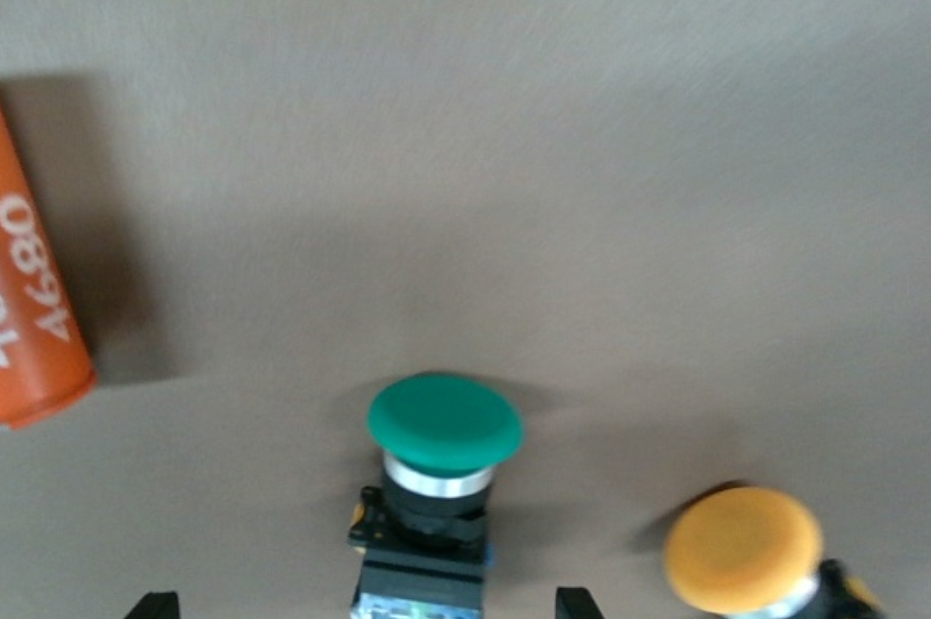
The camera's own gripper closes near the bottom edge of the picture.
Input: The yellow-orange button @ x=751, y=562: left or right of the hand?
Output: Pretty sure it's right.
